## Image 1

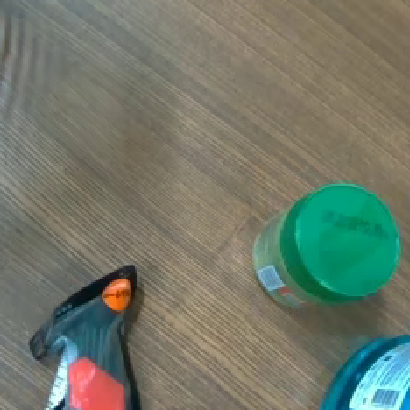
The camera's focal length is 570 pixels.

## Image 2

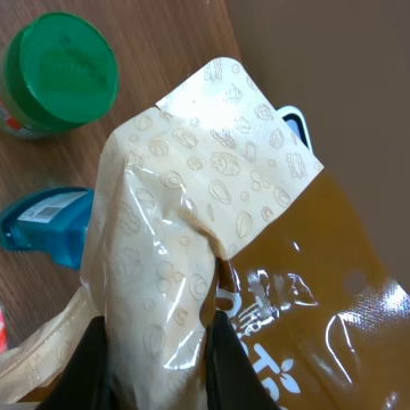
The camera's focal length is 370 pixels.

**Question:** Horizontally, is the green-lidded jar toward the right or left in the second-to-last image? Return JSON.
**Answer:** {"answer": "right"}

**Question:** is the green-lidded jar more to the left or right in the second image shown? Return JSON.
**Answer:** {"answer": "left"}

